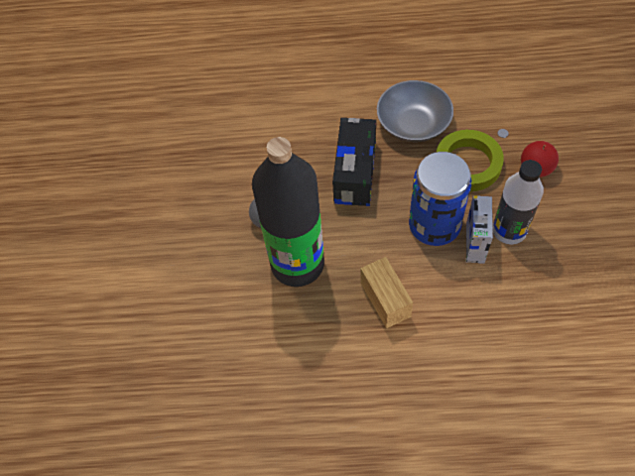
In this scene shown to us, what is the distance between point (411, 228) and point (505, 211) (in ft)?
0.51

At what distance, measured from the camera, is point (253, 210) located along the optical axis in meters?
1.17

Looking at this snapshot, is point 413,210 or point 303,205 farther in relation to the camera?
point 413,210

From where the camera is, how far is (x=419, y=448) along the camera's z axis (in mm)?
1019

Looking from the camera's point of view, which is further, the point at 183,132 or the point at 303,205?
the point at 183,132

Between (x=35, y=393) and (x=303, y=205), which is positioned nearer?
(x=303, y=205)

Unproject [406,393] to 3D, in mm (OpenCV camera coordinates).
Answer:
(130, 227, 1059)

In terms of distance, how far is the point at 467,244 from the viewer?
115.0 cm

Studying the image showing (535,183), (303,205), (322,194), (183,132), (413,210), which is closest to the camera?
(303,205)

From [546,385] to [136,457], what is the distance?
1.963ft

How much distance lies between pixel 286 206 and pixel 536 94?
61.6 cm

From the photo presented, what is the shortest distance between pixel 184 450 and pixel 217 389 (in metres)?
0.10

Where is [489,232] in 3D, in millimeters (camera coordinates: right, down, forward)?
(258, -8, 1088)

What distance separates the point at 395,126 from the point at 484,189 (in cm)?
19.9

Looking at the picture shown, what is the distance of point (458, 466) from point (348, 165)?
1.614ft

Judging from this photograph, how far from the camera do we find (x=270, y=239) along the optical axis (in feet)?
3.41

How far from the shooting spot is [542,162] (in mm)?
1188

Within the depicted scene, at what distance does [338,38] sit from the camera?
1.42 meters

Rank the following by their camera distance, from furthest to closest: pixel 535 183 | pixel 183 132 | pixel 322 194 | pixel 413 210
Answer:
pixel 183 132
pixel 322 194
pixel 413 210
pixel 535 183

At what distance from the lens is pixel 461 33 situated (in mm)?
1404

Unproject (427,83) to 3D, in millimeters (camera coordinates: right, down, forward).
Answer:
(196, -276, 1298)

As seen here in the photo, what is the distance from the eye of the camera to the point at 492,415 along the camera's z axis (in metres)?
1.04

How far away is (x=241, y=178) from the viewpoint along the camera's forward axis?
1.26 meters
